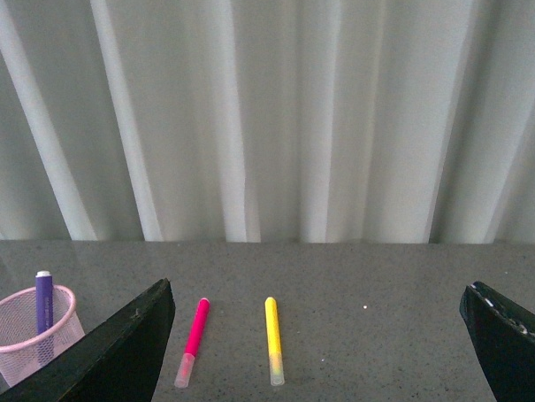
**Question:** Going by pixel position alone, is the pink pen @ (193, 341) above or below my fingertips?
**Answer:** Below.

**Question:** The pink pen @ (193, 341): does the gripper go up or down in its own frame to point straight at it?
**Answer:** Down.

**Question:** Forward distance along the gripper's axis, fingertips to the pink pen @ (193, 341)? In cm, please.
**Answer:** 22.6 centimetres.

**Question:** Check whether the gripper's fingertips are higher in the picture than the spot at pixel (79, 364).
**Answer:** Yes.

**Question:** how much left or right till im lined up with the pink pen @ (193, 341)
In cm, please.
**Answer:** Left: 12.2 centimetres.

